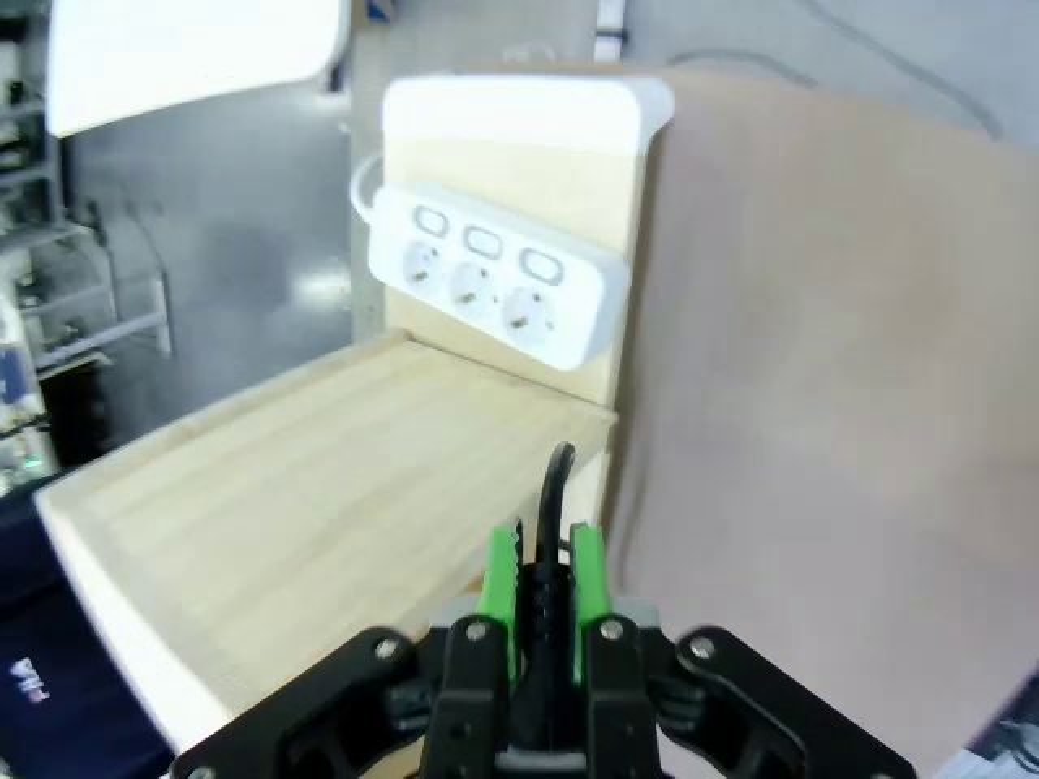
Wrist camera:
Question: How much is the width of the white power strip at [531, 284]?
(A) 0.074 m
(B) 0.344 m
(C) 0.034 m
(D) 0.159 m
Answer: (A) 0.074 m

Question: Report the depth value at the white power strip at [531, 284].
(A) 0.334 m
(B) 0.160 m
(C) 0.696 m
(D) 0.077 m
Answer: (A) 0.334 m

